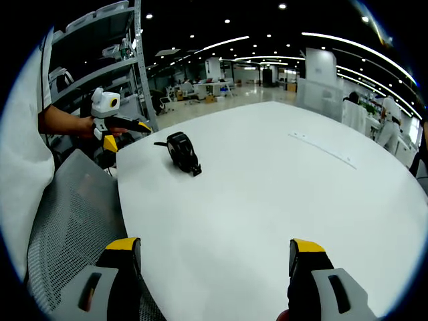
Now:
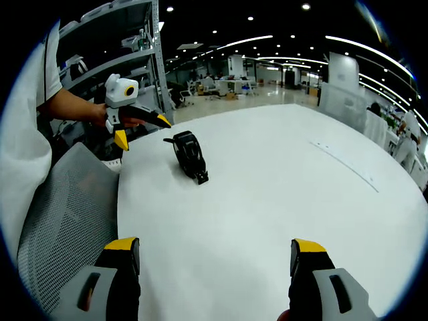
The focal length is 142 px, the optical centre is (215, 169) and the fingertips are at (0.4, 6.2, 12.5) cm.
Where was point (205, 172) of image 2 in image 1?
[198, 165]
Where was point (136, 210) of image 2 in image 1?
[136, 210]
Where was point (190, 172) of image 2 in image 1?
[185, 166]
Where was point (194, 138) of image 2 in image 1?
[186, 137]
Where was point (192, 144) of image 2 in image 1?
[185, 142]
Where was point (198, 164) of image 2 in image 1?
[191, 159]
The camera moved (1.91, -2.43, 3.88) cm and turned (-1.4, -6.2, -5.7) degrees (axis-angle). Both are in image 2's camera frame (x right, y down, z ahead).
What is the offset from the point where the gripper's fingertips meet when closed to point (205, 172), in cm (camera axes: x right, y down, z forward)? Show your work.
Match in image 1: (198, 165)
Lens distortion: small
Without the rotation = (198, 165) rotated by (1.4, 6.2, 5.7) degrees = (214, 161)
Shift in y = 161 - 172 = -11 px
Pixels from centre = 161 - 169 = -8 px
Depth = (focal length * move down - pixels from centre * move ahead) / shift = (142 * (-2.43) - (-8) * 3.88) / (-11) = (-345.06 - (-31.04)) / (-11) = -314.02 / (-11) = 28.5 cm
Right of the camera = (x - centre x) * depth / focal length = (205 - 215) * 28.5 / 142 = -2.0 cm
Down from the camera = (y - centre y) * depth / focal length = (172 - 169) * 28.5 / 142 = 0.6 cm
Offset = (right, down, depth) - fingertips = (-2.0, 0.6, 28.5) - (0.4, 6.2, 12.5) = (-2.4, -5.6, 16.0) cm
Between the fingers? no
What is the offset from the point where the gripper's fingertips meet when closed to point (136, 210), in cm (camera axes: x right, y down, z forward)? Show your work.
Match in image 1: (136, 210)
Lens distortion: too large to triangulate
Depth by eye ~ 23.6 cm
Right of the camera ~ -15.5 cm
Down from the camera ~ 8.1 cm
Offset = (right, down, depth) - fingertips = (-15.5, 8.1, 23.6) - (0.4, 6.2, 12.5) = (-15.9, 1.9, 11.1) cm
Between the fingers? no
